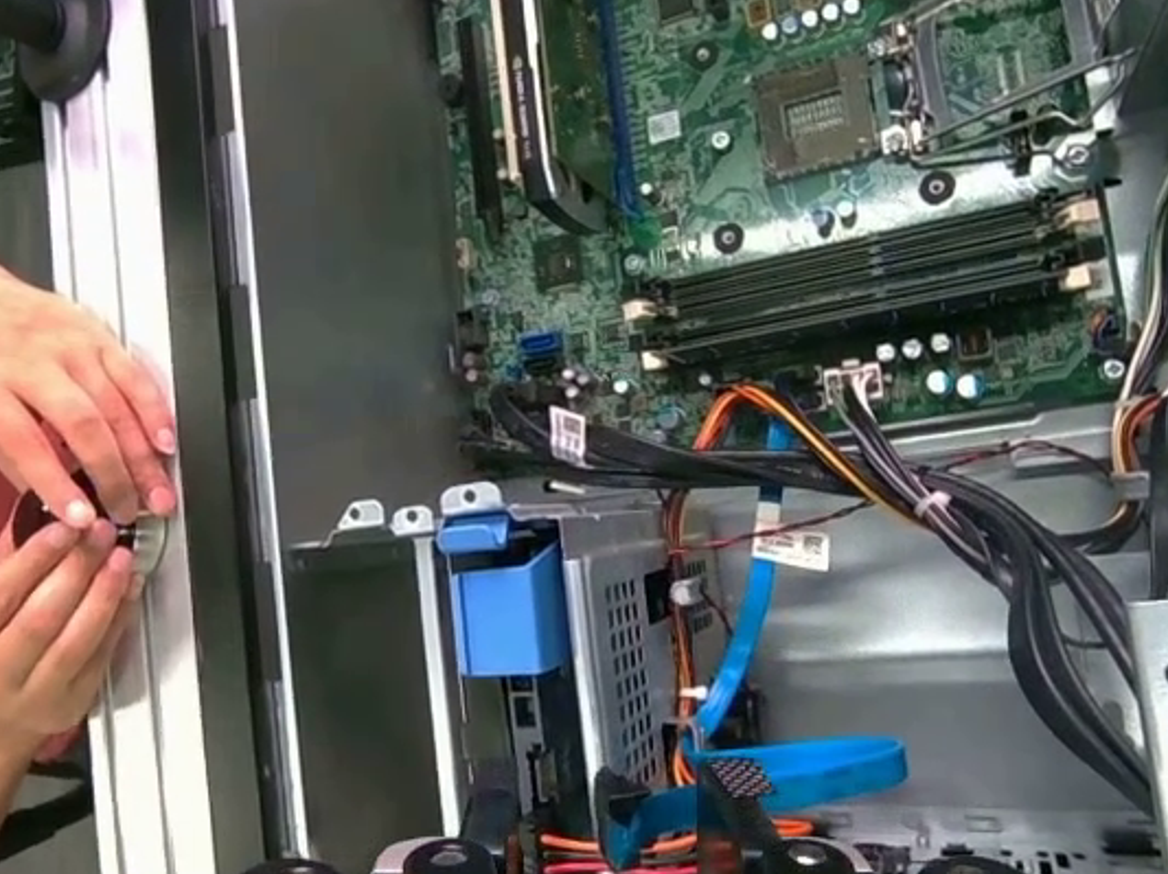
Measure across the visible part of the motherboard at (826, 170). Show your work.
Actual span ≈ 24.7 cm
Opposite edges: (456, 190), (1101, 156)
Span in pixels = √((1101 − 456)² + (190 − 156)²) = 646 px
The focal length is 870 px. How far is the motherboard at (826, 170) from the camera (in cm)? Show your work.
Depth = focal length × actual span ÷ span in pixels = 870 × 24.7 ÷ 646 = 33.3 cm
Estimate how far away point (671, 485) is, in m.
0.282
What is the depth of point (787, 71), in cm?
32.5
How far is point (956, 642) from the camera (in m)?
0.313
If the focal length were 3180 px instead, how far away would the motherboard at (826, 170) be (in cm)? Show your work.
Depth = focal length × actual span ÷ span in pixels = 3180 × 24.7 ÷ 646 = 121.6 cm
